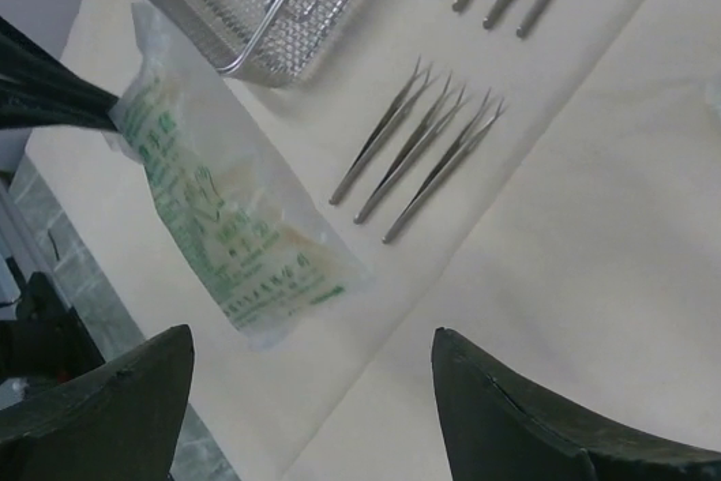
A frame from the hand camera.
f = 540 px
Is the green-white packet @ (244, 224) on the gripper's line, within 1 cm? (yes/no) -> no
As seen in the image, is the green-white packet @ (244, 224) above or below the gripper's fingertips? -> In the image, the green-white packet @ (244, 224) is above the gripper's fingertips.
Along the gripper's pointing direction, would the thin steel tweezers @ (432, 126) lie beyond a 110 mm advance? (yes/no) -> yes
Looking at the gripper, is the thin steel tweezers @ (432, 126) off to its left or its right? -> Easy: right.
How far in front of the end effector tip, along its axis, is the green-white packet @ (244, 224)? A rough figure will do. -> 0.04 m in the pointing direction.
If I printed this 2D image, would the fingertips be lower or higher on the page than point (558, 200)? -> In the 2D image, the fingertips appear lower than point (558, 200).
